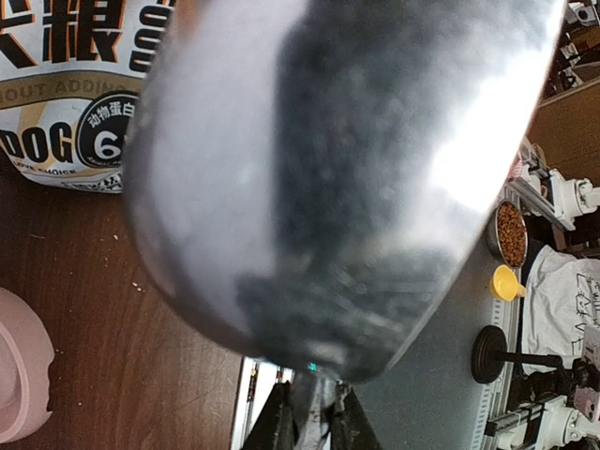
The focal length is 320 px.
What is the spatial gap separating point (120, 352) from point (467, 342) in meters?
0.515

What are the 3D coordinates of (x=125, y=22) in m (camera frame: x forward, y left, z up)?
(0.113, 0.091, 0.105)

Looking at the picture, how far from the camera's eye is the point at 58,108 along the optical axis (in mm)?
129

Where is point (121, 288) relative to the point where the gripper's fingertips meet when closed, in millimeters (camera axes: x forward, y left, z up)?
(178, 186, 0)

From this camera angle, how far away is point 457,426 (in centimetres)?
44.5

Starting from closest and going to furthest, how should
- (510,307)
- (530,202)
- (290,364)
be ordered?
(290,364)
(510,307)
(530,202)

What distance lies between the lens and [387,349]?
6.4 cm

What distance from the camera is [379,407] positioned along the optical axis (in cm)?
37.9

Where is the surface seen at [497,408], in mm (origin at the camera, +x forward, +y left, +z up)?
(509, -393, -362)

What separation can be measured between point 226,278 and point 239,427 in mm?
320

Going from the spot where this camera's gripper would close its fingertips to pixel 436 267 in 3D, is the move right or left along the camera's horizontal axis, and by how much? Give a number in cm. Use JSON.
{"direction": "right", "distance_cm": 2.3}

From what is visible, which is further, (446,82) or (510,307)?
(510,307)

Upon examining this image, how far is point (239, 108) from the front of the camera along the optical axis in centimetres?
5.1

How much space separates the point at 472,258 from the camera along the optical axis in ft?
1.667

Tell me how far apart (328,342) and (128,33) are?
0.538 feet

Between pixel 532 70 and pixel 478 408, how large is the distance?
2.065ft

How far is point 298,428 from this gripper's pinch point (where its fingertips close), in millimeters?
21

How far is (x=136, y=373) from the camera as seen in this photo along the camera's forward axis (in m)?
0.263

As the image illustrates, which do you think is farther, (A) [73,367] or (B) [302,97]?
(A) [73,367]

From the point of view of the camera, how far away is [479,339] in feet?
1.586

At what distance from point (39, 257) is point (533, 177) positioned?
100.9 centimetres

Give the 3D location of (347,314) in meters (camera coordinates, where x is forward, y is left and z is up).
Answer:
(0.060, -0.008, -0.016)

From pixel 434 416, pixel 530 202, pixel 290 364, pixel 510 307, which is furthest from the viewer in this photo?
pixel 530 202

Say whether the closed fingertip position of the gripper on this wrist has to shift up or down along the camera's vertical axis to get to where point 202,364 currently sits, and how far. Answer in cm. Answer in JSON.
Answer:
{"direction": "down", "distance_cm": 8.1}

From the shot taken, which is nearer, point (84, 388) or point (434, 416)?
point (84, 388)

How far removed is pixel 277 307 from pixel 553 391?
39.16 inches

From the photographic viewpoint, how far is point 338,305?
0.059 metres
